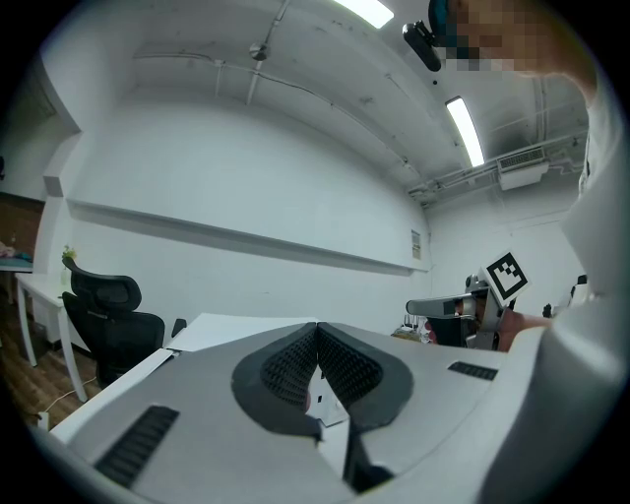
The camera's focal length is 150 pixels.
Operator: Give the 3D distance separating the spot at pixel (277, 164) and the spot at pixel (228, 158). Use centimeters. Leave out the unit.
Robot: 47
Operator: Give the 3D distance separating the spot at pixel (339, 269) and the spot at pixel (424, 220). Use centimeters. Leave out the unit.
Robot: 266
Operator: Give the 3D distance separating the spot at pixel (270, 316) and the spot at pixel (392, 248). Use centimeters. Leave out the unit.
Robot: 188
Operator: Quick one: depth of the spot at pixel (277, 164) in centimeters? Leave out the unit.
Robot: 135
Operator: Can you tell how far the spot at pixel (339, 269) is from the camera in centimeters? Leave out the unit.
Robot: 175
Operator: Distance from camera to the spot at pixel (392, 248): does it exceed 320 cm? Yes or no?
Robot: no
